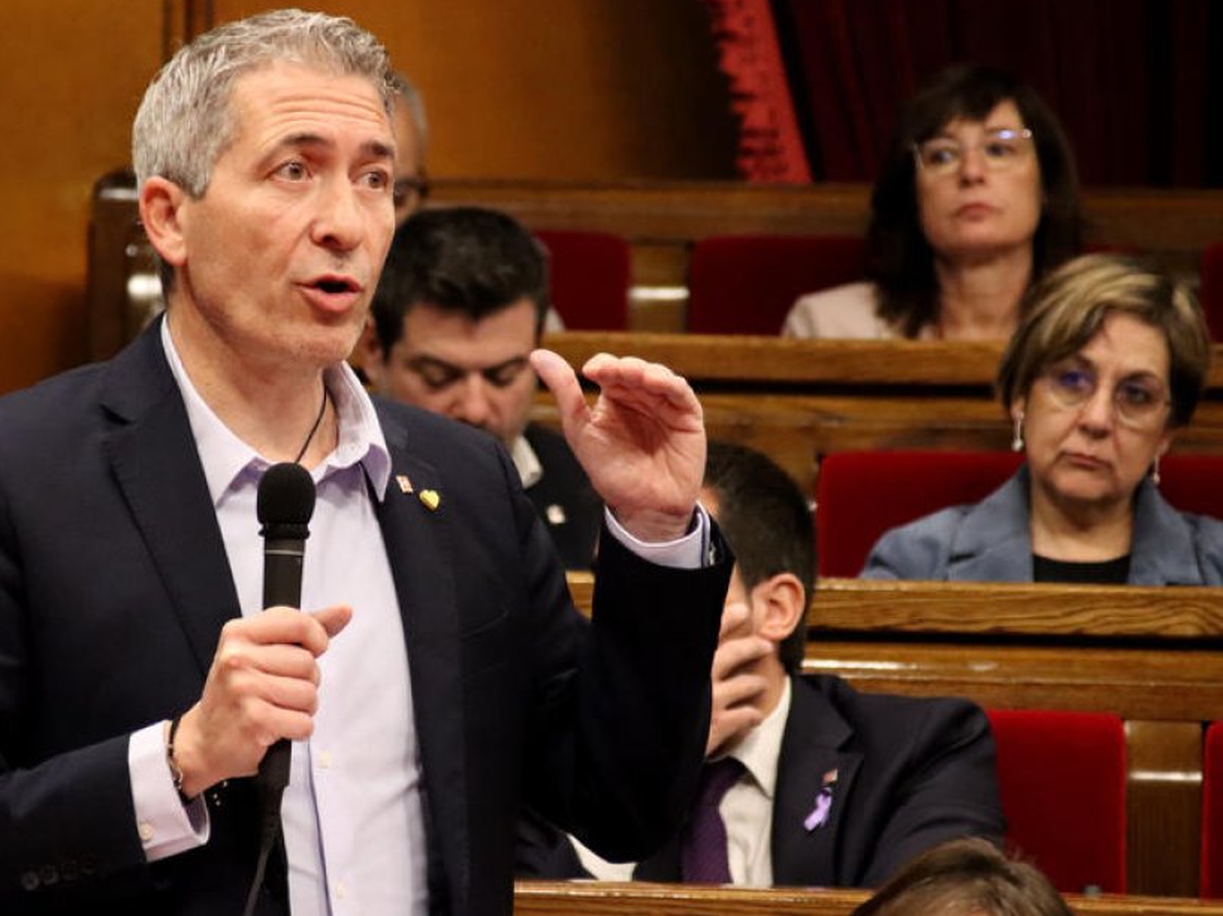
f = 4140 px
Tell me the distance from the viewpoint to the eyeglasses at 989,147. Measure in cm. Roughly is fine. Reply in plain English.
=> It's about 496 centimeters away.
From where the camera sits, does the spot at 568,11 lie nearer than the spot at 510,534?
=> No.
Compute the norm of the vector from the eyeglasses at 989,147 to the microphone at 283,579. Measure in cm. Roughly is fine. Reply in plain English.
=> They're about 270 centimeters apart.
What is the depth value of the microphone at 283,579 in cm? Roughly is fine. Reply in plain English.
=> It's about 242 centimeters away.
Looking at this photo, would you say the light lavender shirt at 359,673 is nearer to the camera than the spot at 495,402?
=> Yes.
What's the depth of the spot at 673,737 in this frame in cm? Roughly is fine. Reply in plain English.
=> Estimated at 261 centimeters.
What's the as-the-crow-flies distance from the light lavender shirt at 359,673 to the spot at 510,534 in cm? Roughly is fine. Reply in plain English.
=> They're about 16 centimeters apart.
